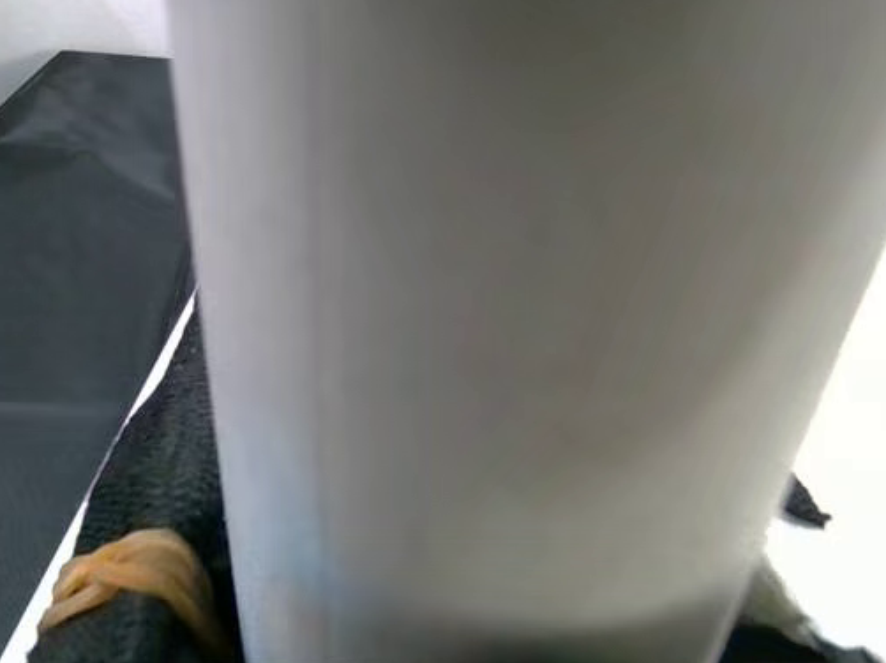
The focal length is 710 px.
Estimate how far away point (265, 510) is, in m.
0.063
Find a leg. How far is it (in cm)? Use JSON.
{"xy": [488, 244], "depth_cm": 4.7}
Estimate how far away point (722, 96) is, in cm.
4.3
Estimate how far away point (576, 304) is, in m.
0.048
